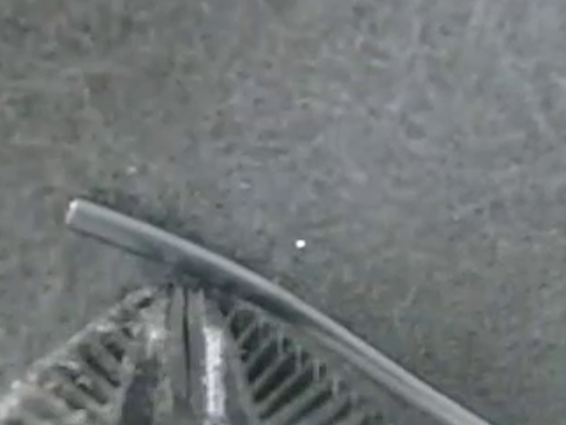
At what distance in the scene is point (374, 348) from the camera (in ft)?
0.398

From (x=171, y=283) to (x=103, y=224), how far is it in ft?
0.042

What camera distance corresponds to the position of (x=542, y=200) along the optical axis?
0.372ft

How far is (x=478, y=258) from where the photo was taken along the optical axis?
0.116 meters

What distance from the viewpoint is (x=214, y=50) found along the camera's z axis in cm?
10.4

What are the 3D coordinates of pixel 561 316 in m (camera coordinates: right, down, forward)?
(0.041, 0.015, 0.120)

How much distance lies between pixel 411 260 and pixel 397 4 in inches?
1.42

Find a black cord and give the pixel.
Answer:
[418,392]

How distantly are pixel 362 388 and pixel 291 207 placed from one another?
0.104 feet

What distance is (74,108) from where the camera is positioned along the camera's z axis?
0.105 m

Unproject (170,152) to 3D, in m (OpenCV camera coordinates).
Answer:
(-0.015, -0.008, 0.108)

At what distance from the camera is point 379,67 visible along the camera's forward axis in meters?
0.106

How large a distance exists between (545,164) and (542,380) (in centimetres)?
3.5

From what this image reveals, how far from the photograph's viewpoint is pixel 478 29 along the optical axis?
105 millimetres

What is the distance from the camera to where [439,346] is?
0.121 metres
